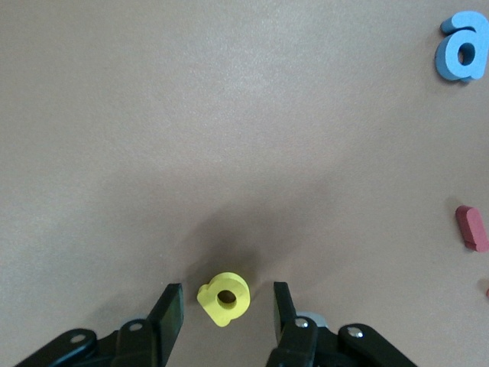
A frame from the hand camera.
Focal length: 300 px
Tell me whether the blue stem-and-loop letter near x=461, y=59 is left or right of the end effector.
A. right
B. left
A.
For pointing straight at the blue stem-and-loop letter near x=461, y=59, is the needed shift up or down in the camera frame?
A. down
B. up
B.
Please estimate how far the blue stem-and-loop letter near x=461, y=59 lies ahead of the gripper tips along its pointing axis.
1 cm
